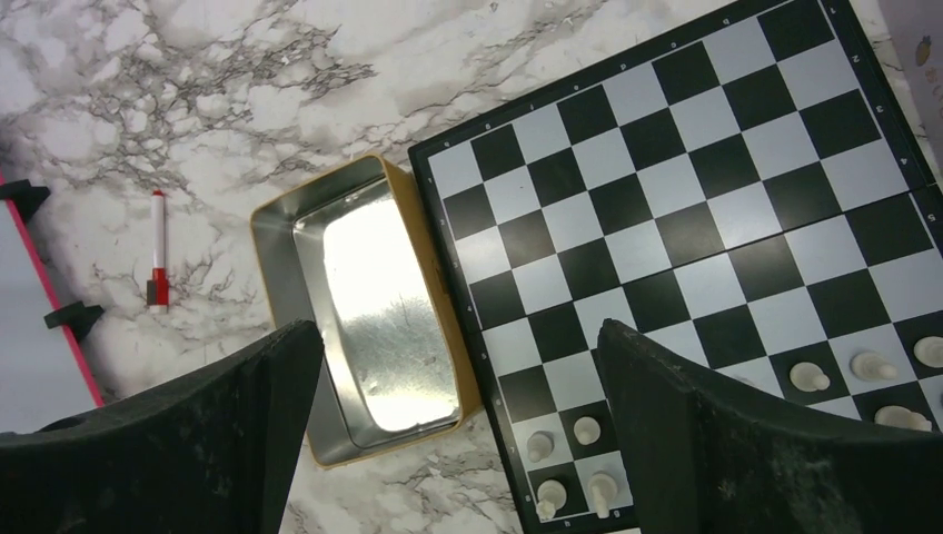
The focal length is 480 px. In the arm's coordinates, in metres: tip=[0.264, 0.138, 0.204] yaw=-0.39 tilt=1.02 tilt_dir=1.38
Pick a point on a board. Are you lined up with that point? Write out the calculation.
Board: pixel (692, 197)
Going straight down, the gripper lands at: (552, 328)
Offset right in the picture ≈ 0.088 m
Offset up in the picture ≈ 0.077 m
Picture right, in the arm's axes = (cos(yaw), sin(yaw)) = (cos(-0.39), sin(-0.39)) = (0.925, -0.380)
Picture up, in the arm's axes = (-sin(yaw), cos(yaw)) = (0.380, 0.925)
Move = offset right × picture right + offset up × picture up = 0.088 × (0.925, -0.380) + 0.077 × (0.380, 0.925) = (0.111, 0.038) m
Target = tip + move = (0.264, 0.138) + (0.111, 0.038) = (0.375, 0.176) m
Length of the move = √(0.111² + 0.038²) = 0.117 m
Lined up (within 0.02 m)? 0.117 ≥ 0.02, so no
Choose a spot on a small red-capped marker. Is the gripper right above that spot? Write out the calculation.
Small red-capped marker: pixel (158, 288)
Going straight down, the gripper lands at: (552, 328)
Offset right in the picture ≈ -0.351 m
Offset up in the picture ≈ 0.039 m
Picture right, in the arm's axes = (cos(yaw), sin(yaw)) = (cos(-0.39), sin(-0.39)) = (0.925, -0.380)
Picture up, in the arm's axes = (-sin(yaw), cos(yaw)) = (0.380, 0.925)
Move = offset right × picture right + offset up × picture up = -0.351 × (0.925, -0.380) + 0.039 × (0.380, 0.925) = (-0.310, 0.169) m
Target = tip + move = (0.264, 0.138) + (-0.310, 0.169) = (-0.046, 0.307) m
Length of the move = √((-0.310)² + 0.169²) = 0.353 m
Lined up (within 0.02 m)? 0.353 ≥ 0.02, so no
